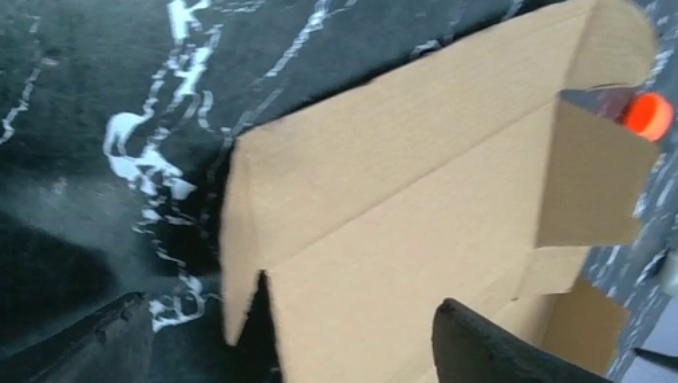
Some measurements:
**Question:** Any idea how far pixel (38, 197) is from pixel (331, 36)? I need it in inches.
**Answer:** 3.5

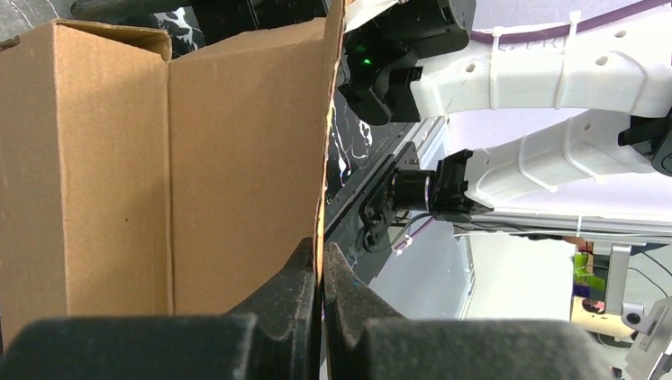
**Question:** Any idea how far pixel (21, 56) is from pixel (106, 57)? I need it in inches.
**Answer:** 1.4

